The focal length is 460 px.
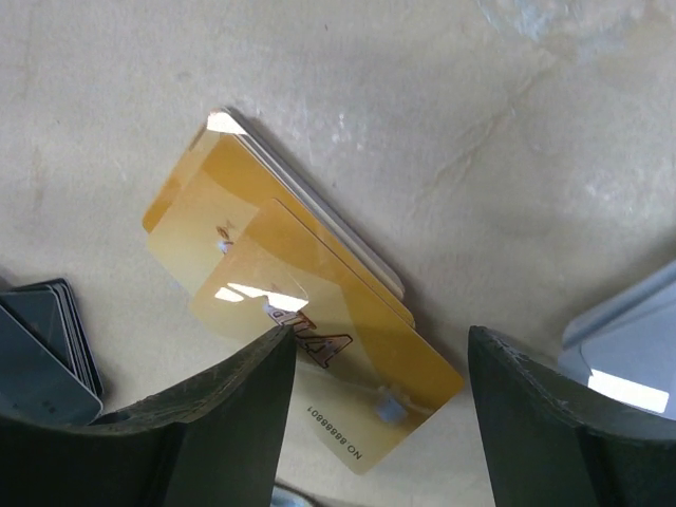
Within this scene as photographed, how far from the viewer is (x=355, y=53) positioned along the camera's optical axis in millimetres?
146

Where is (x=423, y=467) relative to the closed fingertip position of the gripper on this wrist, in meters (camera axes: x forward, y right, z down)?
(0.017, 0.016, 0.050)

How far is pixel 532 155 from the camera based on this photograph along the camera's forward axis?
13.2 centimetres

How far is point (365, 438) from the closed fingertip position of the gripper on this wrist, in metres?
0.034

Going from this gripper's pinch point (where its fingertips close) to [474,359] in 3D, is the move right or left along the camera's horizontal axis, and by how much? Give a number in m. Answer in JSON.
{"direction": "right", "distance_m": 0.026}

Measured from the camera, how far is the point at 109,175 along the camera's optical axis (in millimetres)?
187

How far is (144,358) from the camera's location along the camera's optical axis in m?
0.198

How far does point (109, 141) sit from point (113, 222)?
0.102ft

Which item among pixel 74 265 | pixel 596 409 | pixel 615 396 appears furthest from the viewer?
pixel 74 265

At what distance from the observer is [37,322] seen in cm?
20.1

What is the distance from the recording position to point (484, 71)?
0.133 metres

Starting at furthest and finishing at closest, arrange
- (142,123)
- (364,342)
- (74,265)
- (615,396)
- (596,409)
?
1. (74,265)
2. (142,123)
3. (364,342)
4. (615,396)
5. (596,409)

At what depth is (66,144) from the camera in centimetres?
19.2

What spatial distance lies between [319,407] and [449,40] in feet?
0.404

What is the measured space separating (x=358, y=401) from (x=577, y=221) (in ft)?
0.292

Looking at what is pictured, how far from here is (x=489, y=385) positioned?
0.112 metres

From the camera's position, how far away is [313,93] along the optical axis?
0.501 feet

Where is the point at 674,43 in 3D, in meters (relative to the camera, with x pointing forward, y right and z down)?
(0.115, 0.091, -0.057)

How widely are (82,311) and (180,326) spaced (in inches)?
1.89

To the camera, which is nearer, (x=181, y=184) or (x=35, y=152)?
(x=181, y=184)

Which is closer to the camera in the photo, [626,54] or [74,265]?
[626,54]

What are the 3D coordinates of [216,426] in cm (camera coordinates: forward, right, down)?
(7.7, -2.0, 2.8)

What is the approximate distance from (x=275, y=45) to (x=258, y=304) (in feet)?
0.280

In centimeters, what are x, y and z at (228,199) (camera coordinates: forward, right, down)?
(15.4, -3.5, -1.8)

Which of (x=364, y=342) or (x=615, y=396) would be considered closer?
(x=615, y=396)

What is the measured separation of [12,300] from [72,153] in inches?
2.65

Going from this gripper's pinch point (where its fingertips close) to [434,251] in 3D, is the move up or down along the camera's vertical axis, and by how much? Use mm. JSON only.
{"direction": "up", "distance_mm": 29}
